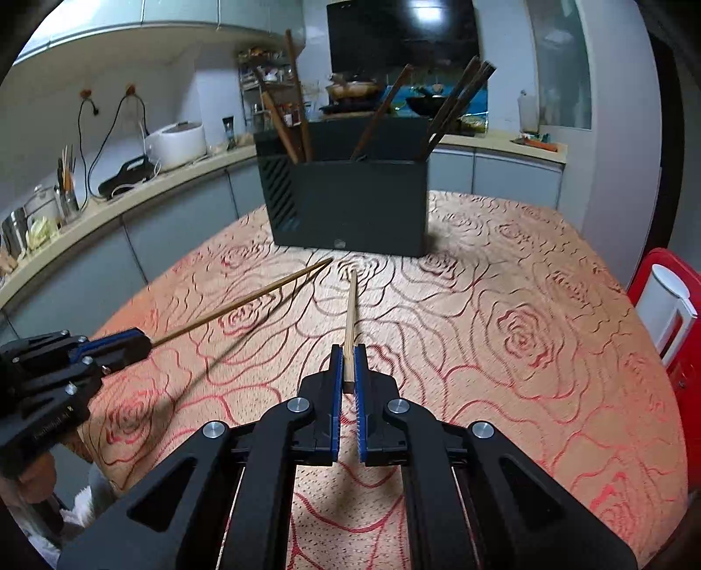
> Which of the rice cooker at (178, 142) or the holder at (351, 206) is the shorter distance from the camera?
the holder
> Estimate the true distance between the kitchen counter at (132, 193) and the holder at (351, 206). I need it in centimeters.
69.0 centimeters
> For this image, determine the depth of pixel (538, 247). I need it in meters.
0.318 meters
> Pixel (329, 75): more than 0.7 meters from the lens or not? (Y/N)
Y
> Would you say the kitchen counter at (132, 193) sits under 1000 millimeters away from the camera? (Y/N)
Y
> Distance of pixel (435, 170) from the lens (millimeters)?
977 millimeters
